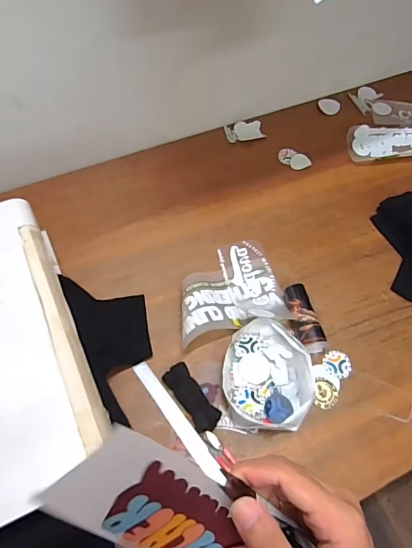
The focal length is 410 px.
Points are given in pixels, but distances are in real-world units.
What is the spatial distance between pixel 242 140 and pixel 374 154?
358 millimetres

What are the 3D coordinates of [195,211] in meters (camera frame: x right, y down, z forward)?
(-0.025, -0.149, 0.964)

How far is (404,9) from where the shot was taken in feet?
3.770

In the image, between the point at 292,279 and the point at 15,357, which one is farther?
the point at 292,279

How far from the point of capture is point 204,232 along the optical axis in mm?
928

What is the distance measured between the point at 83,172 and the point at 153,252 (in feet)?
1.122

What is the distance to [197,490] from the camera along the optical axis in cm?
22.0

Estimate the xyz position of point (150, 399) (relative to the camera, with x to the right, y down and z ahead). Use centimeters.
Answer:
(-10.2, 23.2, 75.2)

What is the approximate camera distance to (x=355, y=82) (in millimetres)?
1243

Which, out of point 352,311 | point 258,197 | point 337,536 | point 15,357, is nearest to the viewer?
point 337,536

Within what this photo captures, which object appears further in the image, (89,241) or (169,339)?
(89,241)

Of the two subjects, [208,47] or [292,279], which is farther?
[208,47]

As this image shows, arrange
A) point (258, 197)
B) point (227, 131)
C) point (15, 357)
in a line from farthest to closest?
point (227, 131) → point (258, 197) → point (15, 357)

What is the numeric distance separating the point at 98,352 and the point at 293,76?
0.931 meters

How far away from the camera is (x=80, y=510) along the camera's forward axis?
0.188 m

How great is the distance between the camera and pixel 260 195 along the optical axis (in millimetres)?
1004

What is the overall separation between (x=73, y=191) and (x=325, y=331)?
68.2 centimetres

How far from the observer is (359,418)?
76.2cm

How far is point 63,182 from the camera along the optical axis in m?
1.030

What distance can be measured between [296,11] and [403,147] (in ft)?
1.499

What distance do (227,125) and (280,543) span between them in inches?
41.73

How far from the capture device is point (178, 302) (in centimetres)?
84.8

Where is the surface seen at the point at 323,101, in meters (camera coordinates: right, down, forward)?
(0.344, -0.504, 1.185)
